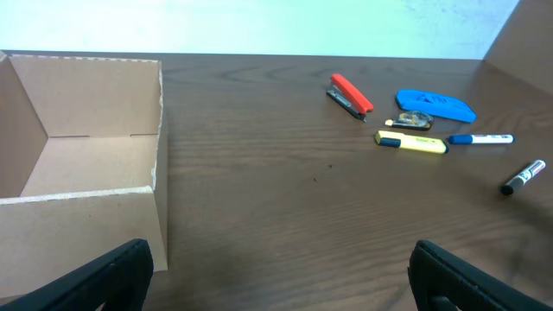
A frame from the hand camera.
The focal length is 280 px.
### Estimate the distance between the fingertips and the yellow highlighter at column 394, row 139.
About 37.6 centimeters

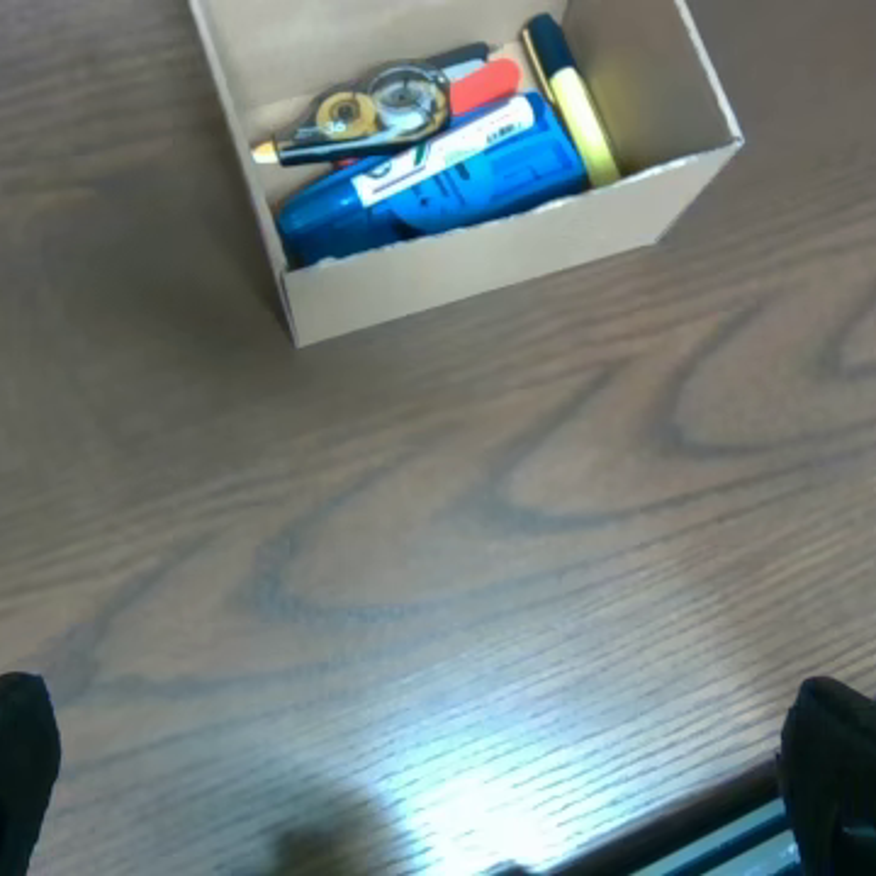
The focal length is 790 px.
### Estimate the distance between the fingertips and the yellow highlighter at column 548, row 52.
About 38.6 centimeters

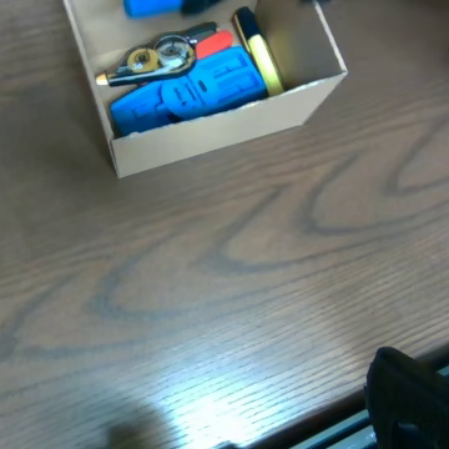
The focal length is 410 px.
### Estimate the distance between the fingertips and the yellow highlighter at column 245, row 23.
About 39.0 centimeters

